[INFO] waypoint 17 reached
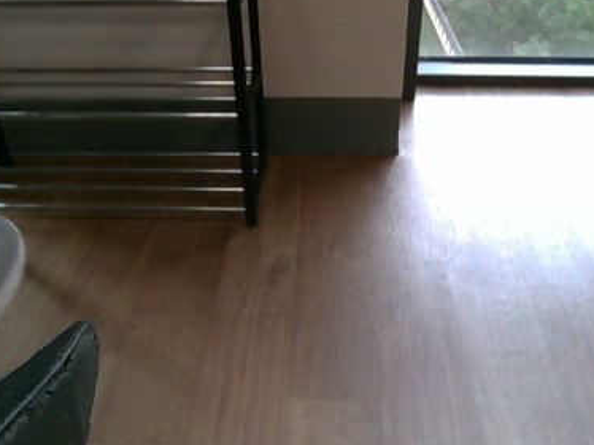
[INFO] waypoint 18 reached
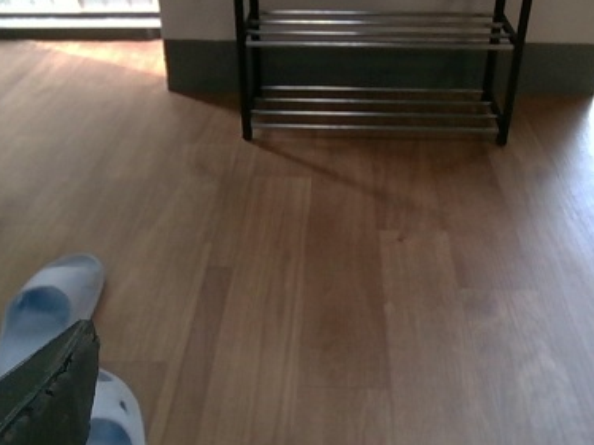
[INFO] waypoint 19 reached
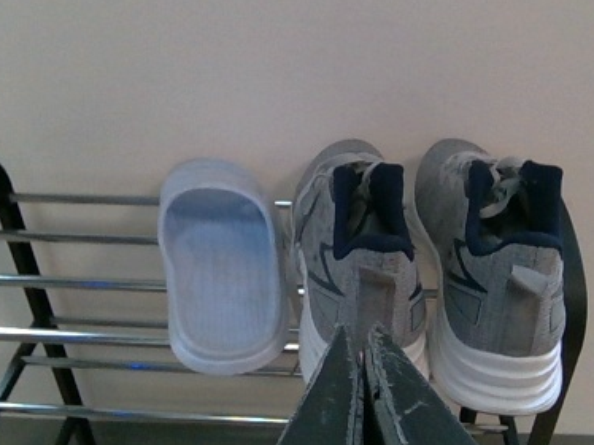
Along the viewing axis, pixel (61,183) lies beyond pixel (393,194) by 21.1 centimeters.
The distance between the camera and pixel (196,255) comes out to 48.7 centimeters.
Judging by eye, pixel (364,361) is 8.8 centimeters from the camera.
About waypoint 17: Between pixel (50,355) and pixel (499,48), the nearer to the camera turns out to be pixel (50,355).
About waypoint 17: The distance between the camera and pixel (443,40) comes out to 149.8 centimeters.
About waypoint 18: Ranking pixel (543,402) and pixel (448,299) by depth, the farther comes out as pixel (448,299).
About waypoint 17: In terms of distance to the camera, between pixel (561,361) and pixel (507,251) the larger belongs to pixel (507,251).
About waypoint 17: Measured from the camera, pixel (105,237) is 98.9 centimeters away.
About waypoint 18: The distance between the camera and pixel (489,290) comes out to 85.2 centimeters.
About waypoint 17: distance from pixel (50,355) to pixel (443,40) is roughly 153.2 centimeters
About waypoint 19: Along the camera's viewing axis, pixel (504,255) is 32.6 centimeters out.
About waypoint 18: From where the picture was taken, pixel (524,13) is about 112.5 centimeters away.
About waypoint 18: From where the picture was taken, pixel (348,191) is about 106.4 centimeters away.
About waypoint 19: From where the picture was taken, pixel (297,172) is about 58.1 centimeters away.
